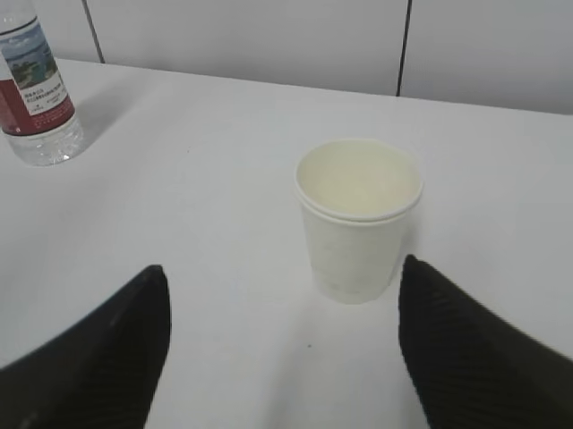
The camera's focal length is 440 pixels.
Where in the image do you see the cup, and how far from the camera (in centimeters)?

x=358, y=219, 23 cm

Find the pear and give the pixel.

The camera can't see the pear from here.

